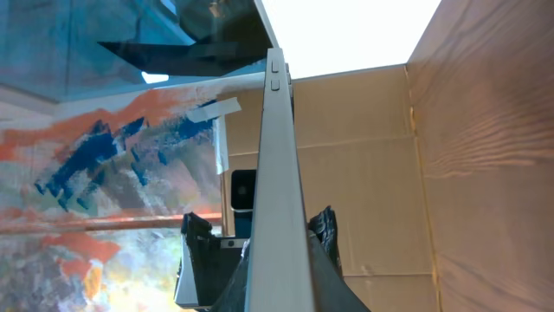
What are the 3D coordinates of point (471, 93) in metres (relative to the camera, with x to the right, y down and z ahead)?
(0.350, -0.109, 0.495)

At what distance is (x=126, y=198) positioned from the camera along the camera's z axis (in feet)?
3.185

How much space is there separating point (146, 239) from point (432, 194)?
88.7 centimetres

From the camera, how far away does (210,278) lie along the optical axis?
0.779 feet

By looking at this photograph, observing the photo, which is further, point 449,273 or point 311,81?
point 311,81

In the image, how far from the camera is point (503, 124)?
0.410 metres

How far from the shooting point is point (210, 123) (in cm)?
94.2

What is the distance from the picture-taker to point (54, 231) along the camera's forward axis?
39.79 inches

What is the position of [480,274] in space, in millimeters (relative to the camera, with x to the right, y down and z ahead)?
(383, 222, 516)

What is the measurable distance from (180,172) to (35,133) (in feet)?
2.125

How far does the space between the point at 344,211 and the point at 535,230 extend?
489 millimetres

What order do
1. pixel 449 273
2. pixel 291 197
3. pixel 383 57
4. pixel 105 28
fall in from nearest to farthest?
pixel 291 197, pixel 449 273, pixel 105 28, pixel 383 57

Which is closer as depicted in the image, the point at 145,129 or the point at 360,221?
the point at 360,221

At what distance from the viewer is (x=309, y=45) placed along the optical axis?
2.474ft

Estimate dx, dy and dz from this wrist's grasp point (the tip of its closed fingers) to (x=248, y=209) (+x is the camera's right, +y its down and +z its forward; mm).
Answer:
(-26, 19, 180)

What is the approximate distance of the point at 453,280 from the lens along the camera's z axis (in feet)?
2.125

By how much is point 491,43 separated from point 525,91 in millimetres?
106

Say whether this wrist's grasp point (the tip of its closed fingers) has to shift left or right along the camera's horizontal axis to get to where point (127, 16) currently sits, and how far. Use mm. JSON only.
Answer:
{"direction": "left", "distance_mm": 357}

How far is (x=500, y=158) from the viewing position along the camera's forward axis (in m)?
0.424

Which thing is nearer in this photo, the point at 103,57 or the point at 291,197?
the point at 291,197

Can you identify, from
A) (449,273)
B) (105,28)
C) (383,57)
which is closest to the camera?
(449,273)

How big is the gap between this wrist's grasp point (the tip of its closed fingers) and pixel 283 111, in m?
0.056

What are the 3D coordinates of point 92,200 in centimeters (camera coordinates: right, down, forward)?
(-65.2, 16.4, 99.6)

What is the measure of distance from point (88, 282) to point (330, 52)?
1.096 meters

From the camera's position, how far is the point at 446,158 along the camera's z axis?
2.045ft

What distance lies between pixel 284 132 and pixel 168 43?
798 mm

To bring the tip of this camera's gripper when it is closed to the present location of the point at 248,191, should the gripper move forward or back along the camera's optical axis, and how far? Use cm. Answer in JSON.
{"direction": "forward", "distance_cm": 18.6}
